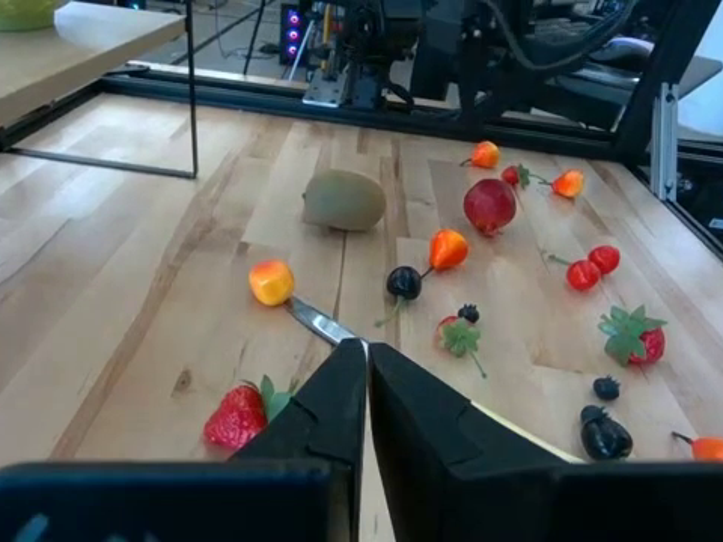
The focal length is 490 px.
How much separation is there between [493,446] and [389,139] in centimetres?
62.1

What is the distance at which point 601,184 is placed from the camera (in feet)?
2.043

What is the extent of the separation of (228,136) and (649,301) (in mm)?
469

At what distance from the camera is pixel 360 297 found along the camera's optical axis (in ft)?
1.186

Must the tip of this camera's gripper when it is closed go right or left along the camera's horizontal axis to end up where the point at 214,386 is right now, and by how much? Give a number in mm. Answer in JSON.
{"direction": "left", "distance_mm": 86}

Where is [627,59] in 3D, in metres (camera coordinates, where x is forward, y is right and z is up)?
(0.834, 0.433, 0.347)

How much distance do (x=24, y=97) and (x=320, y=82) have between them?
0.554m

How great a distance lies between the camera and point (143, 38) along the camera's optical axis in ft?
1.074

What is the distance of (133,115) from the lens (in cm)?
59.8

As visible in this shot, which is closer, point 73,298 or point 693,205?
point 73,298

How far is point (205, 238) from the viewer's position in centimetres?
39.5

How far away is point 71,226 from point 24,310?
0.107 metres

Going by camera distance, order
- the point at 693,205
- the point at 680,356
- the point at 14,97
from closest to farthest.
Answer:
the point at 14,97 < the point at 680,356 < the point at 693,205

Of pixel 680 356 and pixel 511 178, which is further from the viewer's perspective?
pixel 511 178

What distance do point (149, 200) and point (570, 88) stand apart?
65.6 centimetres

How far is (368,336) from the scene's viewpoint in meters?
0.329

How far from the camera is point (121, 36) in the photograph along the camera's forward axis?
1.021 feet

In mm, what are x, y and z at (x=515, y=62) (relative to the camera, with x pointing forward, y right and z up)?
(492, 150, 204)

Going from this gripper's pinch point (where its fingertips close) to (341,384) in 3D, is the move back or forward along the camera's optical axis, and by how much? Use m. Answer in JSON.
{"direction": "back", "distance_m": 0.028}

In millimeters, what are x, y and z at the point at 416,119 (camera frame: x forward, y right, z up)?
(674, 73, 206)

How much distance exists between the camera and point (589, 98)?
0.769 meters

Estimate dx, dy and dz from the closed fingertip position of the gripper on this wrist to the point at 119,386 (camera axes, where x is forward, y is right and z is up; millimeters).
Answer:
(151, -136, -44)

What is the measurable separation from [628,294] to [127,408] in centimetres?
39.0

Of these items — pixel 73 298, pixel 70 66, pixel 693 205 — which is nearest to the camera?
pixel 70 66

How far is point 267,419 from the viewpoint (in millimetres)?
237

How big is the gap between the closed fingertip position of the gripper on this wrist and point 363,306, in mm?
244

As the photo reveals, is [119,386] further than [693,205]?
No
